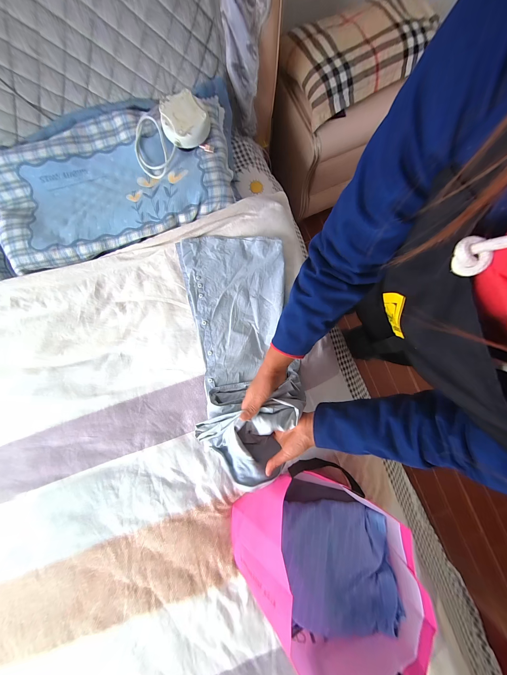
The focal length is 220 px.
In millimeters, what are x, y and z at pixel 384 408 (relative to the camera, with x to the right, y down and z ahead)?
(203, 110, 348)

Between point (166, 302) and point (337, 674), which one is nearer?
point (337, 674)

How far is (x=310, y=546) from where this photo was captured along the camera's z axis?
38.1 cm

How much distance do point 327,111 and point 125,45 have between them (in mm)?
600

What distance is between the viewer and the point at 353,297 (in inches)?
13.50

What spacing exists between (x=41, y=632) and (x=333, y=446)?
2.465ft

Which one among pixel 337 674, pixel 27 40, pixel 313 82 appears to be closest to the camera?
pixel 337 674

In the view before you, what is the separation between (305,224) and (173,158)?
831 mm

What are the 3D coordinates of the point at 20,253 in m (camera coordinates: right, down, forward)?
(-0.579, -0.208, 0.554)

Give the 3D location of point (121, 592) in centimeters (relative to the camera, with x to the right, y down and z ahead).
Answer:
(-29.3, 56.4, 49.4)

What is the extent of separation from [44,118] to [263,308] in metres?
0.746

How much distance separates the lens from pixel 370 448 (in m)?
0.337

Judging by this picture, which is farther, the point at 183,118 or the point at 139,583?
the point at 183,118

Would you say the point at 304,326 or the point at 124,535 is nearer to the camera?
the point at 304,326

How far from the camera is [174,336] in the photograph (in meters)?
0.594

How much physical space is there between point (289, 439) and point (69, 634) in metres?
0.647

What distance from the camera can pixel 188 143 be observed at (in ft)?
1.888

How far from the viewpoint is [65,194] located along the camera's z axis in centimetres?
60.2

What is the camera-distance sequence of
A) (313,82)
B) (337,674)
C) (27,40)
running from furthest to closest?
(313,82) > (27,40) > (337,674)

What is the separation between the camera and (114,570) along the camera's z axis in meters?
0.502

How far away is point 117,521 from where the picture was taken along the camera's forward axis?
0.519 m

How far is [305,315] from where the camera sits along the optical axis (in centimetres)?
35.6

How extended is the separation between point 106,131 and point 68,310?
488 millimetres
